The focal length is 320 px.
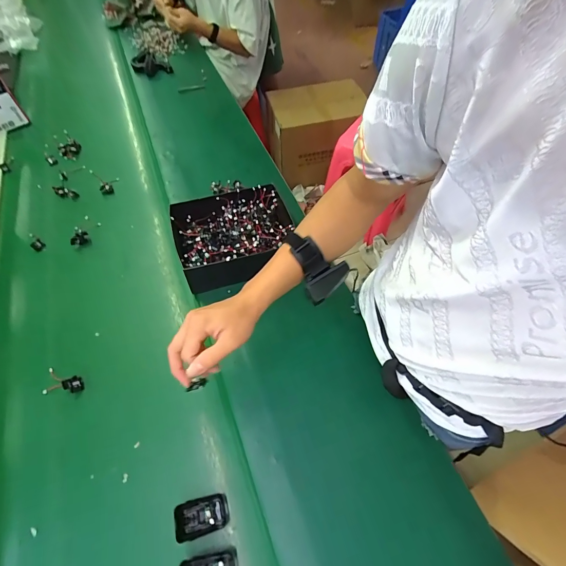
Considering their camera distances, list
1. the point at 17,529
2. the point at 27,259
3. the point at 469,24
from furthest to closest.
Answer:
the point at 27,259 > the point at 17,529 > the point at 469,24

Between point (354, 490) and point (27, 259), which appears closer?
point (354, 490)

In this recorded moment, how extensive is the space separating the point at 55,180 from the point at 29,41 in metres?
1.238

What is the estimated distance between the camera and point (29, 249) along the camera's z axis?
2.391ft

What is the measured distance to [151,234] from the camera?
76.1 centimetres

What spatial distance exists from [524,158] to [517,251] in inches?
2.48

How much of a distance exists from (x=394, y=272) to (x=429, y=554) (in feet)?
1.291

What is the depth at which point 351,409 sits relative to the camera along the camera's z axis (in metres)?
0.577

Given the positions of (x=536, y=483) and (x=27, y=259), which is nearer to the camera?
(x=536, y=483)

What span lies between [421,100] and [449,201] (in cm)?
7.9

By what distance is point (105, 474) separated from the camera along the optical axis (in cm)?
50.3

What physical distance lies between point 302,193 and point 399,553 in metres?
1.603

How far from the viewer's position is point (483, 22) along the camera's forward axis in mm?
179

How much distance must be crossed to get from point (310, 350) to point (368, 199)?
0.308m

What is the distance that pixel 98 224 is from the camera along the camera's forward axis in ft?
2.545

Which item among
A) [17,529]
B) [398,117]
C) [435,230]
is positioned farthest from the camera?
[17,529]

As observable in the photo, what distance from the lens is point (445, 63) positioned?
0.204 m

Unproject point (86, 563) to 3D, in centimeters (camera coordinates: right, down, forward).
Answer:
(-28.0, 40.1, 45.7)

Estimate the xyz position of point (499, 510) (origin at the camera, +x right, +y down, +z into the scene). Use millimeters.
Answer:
(330, 346, 488)

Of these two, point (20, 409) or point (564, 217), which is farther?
point (20, 409)

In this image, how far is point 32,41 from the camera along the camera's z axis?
1526 mm

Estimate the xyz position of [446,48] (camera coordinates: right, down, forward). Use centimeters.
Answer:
(10.1, -14.5, 19.8)

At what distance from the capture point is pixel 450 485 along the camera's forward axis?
0.497 metres
